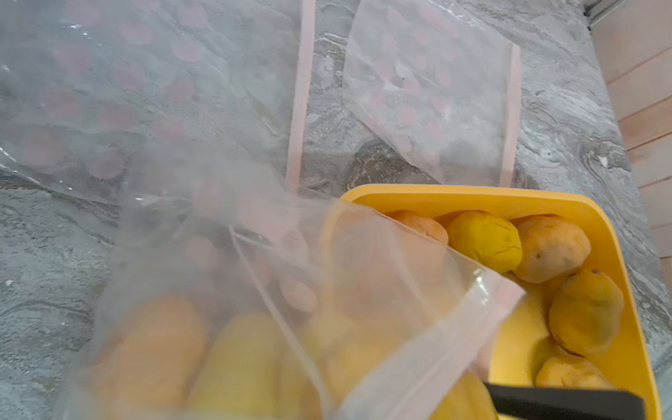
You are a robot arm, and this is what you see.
Prompt: From where the camera is, is the spot at (595, 121) the more distant one compared to the yellow tray seen at (509, 197)?
Response: Yes.

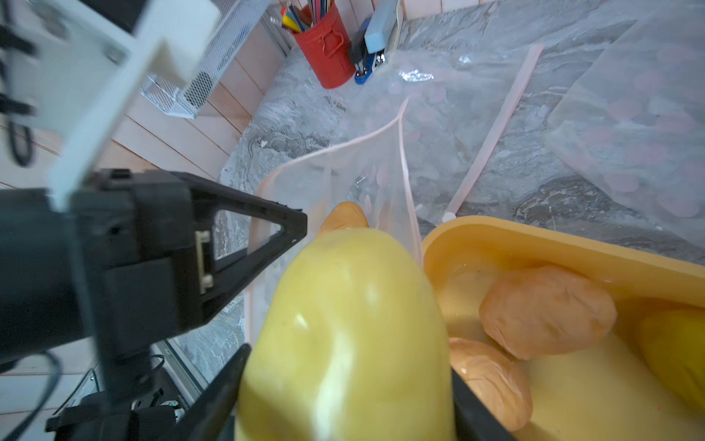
Prompt: From where the camera is, is the spot at (173, 68) the more distant one compared to the greenish-yellow oval potato seen at (343, 305)?
Response: Yes.

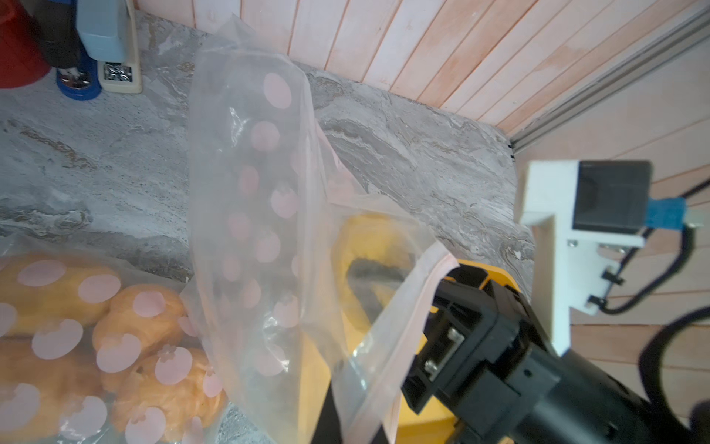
Prompt: From where the camera is, is the spot at (122, 99) the more distant one compared to the spot at (429, 191)?
Response: No.

